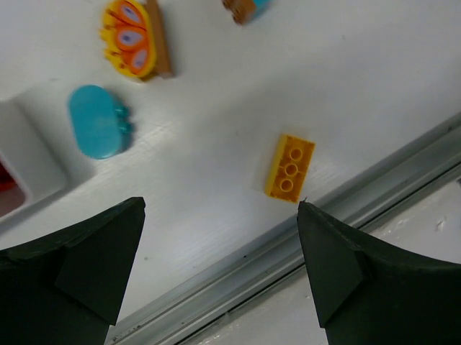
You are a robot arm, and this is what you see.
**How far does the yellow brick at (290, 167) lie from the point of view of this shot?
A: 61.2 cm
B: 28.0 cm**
B

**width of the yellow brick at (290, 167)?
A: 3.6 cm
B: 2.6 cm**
A

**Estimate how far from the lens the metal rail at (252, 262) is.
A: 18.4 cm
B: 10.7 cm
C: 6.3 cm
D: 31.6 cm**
D

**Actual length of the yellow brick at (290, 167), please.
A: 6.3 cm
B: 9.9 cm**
A

